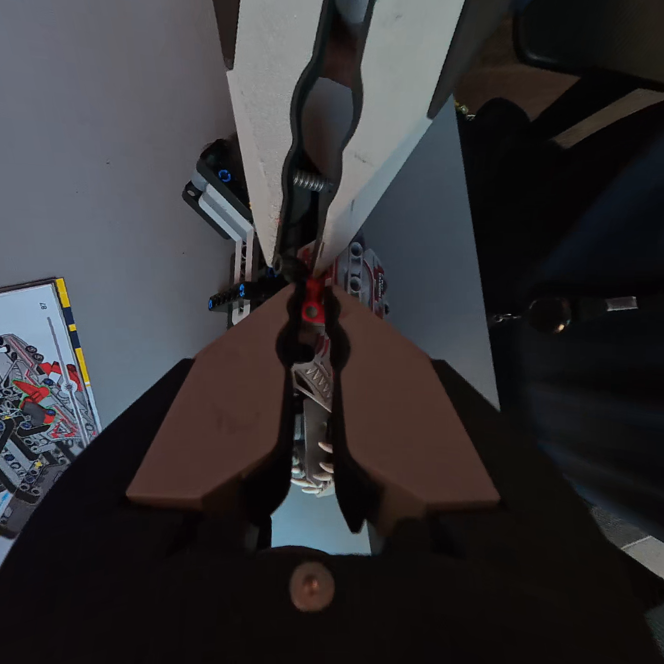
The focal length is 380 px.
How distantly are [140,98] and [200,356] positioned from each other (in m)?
0.177

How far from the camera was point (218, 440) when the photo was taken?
74mm

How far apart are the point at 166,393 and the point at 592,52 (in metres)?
0.422

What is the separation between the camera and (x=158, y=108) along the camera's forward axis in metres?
0.195

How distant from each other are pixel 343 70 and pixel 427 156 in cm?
10.2

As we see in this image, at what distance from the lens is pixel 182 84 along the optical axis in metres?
0.198

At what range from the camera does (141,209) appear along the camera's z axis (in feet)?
0.642

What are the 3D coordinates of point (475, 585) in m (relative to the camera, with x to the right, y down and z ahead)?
(0.019, 0.033, 0.052)

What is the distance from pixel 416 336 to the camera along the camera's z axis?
0.244 m

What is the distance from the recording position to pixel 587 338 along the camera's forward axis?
259mm

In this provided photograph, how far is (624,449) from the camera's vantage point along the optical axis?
254 millimetres

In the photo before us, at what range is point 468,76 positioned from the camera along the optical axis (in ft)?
3.316

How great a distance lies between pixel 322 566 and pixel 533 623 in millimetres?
27

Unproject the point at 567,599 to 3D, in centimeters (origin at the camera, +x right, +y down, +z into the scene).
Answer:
(3.2, 3.7, 5.5)

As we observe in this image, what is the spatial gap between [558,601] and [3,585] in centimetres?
7.7

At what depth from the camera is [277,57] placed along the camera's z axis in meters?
0.110

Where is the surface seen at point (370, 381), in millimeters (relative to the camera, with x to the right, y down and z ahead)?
(9, 11, 89)
